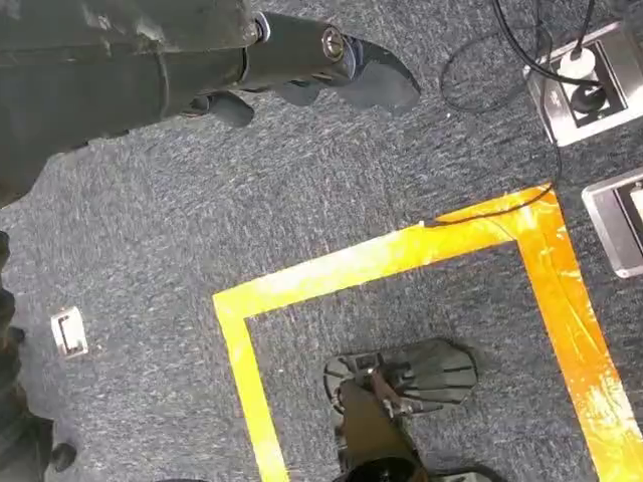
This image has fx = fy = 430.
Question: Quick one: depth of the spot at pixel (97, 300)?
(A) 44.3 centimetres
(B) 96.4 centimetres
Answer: (B)

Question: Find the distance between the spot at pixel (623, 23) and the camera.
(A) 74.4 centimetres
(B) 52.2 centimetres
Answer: (B)

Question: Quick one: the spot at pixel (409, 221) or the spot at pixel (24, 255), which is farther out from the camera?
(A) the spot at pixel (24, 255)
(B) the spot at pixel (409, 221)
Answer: (A)

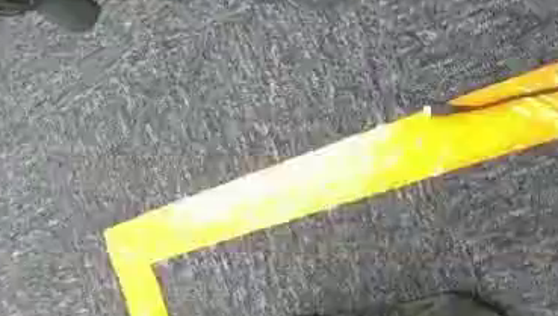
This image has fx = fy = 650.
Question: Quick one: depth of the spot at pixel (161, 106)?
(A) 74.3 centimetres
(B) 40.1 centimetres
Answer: (A)

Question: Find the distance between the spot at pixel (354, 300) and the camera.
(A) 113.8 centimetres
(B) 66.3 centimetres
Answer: (B)

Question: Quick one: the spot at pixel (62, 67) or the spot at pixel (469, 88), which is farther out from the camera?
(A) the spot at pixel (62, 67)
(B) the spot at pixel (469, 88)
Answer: (A)

